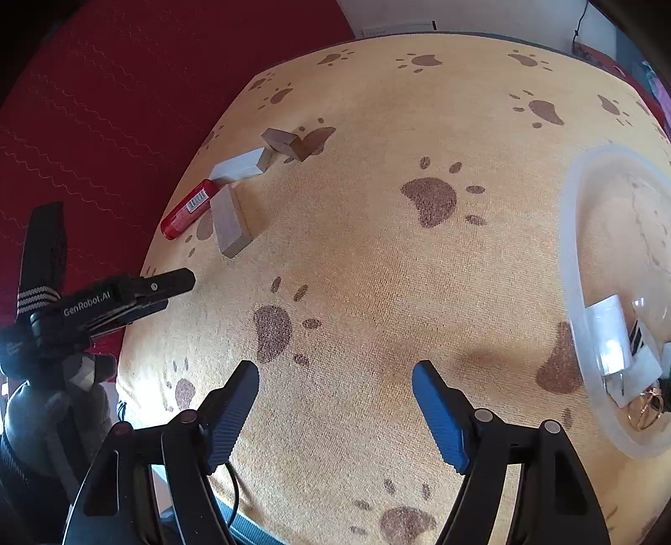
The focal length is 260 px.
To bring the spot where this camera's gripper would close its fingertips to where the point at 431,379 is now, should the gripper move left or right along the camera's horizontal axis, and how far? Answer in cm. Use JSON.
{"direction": "right", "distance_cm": 3.8}

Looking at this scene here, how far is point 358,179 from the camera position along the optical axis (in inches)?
7.81

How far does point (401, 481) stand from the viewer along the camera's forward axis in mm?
129

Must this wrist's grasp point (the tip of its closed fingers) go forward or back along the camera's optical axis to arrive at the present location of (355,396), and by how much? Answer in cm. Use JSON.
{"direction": "forward", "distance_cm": 2.8}

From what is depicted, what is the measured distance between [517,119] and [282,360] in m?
0.295

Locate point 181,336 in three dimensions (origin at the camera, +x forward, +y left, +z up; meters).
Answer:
(0.240, 0.167, -0.044)

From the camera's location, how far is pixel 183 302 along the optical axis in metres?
0.251

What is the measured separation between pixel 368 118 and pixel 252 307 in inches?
8.45

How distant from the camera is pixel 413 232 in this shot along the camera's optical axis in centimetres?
16.9

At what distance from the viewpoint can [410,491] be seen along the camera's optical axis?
0.410ft

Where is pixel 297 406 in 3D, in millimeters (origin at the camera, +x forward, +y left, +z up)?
(171, 28, -78)

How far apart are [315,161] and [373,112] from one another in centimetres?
8.3

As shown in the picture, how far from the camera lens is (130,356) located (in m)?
0.286

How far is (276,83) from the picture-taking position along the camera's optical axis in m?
0.329

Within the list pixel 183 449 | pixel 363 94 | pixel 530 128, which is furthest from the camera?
pixel 363 94

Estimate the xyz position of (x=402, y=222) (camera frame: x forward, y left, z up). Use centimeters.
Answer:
(17.4, -4.6, 5.1)

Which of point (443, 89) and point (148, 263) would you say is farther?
point (148, 263)

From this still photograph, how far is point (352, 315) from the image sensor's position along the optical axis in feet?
0.562

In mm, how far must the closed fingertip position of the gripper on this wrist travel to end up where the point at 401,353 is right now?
45

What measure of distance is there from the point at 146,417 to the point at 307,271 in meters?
0.293

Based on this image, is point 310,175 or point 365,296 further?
point 310,175

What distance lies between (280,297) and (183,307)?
136 mm

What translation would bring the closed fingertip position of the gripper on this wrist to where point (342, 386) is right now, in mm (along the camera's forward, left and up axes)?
(33, -2, -23)

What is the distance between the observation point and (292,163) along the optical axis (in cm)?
23.7

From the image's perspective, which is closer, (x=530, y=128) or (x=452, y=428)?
(x=452, y=428)

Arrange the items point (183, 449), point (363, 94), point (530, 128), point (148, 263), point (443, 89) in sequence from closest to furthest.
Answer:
point (183, 449)
point (530, 128)
point (443, 89)
point (363, 94)
point (148, 263)

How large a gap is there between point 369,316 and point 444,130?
0.174 m
